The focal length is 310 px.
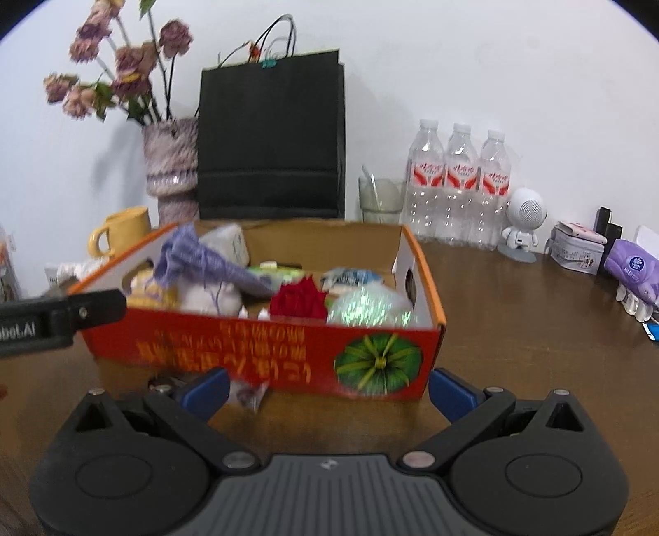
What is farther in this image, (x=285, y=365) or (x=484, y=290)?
(x=484, y=290)

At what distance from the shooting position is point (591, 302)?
1.161 feet

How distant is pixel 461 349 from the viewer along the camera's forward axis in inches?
10.79

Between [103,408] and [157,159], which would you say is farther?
[157,159]

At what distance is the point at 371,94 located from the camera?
46.6cm

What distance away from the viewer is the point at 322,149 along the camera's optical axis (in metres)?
0.43

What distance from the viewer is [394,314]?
23.6 centimetres

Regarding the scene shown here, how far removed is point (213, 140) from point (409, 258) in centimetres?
38.3

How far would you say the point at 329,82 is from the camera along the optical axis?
1.225ft

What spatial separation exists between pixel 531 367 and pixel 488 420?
0.24 meters

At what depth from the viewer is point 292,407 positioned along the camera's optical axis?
0.701 ft

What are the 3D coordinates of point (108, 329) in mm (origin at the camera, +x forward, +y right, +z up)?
(216, -195, -28)

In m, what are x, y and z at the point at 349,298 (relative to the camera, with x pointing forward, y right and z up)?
(0.248, 0.016, -0.001)

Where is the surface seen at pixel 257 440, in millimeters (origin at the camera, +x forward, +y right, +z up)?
(186, -49, -96)

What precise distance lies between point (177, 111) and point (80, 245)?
1.948ft

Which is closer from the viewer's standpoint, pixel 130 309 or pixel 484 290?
pixel 130 309

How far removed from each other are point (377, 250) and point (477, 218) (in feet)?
0.80

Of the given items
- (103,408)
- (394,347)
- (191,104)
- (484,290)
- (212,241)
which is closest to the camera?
(103,408)

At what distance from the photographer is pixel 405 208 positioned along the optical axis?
514 millimetres

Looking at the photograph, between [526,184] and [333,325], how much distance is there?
0.54 metres

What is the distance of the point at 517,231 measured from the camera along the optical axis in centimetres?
48.6

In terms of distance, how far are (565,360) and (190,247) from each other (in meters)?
0.38

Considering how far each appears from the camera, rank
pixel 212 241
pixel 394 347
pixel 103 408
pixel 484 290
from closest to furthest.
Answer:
pixel 103 408
pixel 394 347
pixel 212 241
pixel 484 290
